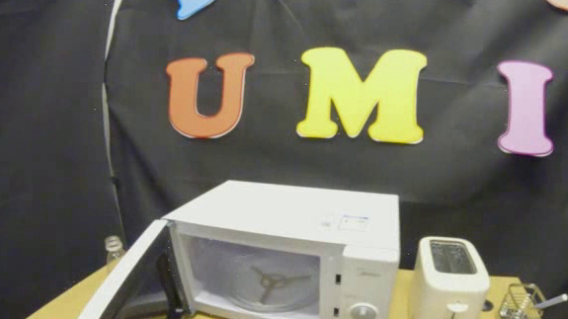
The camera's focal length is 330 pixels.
Question: How much distance separates the camera from the microwave seen at (295,249) in centimeters? Answer in a sentence.
Answer: I'd say 46.2 centimetres.

Question: Can you tell how far point (239,235) is from the camera in centimeters? Tell me briefly.
Answer: Around 49.6 centimetres.

Question: Quick one: point (194,84) nearer the lens than the toaster seen at (447,275)?
Answer: no

Question: Relative to the camera, is point (451,96) farther off than point (259,205)?
Answer: yes

Question: depth of point (439,28)
In centimeters, please. Answer in a sentence.
Answer: Its depth is about 77.0 centimetres.

Question: What depth would a depth sensor at the camera report for point (445,168) in centimeters? Tell me briefly.
Answer: 79.4 centimetres from the camera.

